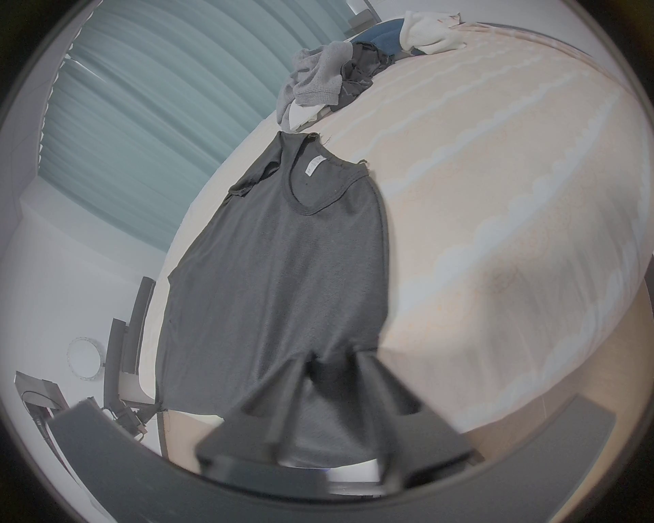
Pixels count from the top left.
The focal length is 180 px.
Relative to the camera, the surface at column 209, row 272 sits at a depth of 28 cm.
The z-distance from the camera to the surface at column 286, row 232 is 18 cm.
Along the depth axis, the surface at column 390, row 111 lies beyond the surface at column 347, row 223 by 4 cm.
